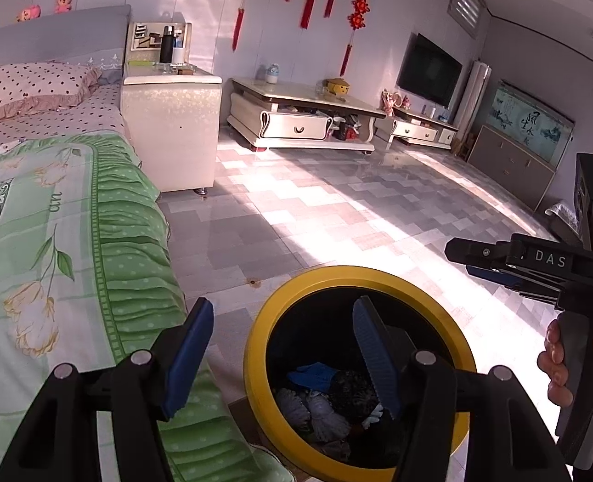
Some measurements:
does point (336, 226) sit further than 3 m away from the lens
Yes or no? No
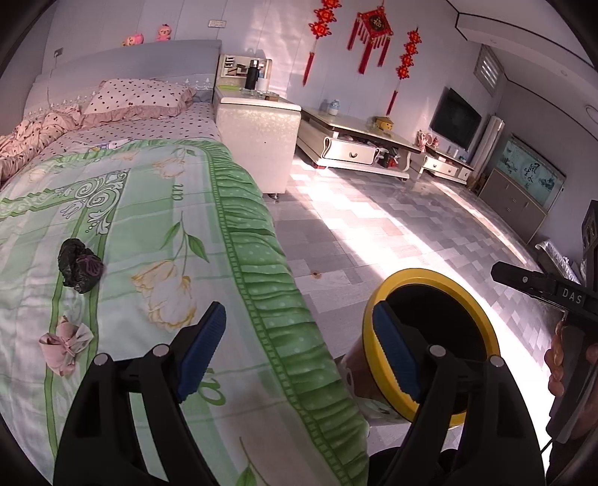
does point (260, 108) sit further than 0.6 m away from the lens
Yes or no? Yes
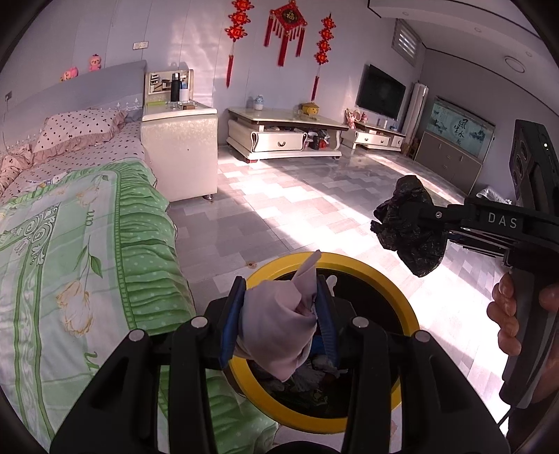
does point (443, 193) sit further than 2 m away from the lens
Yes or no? Yes
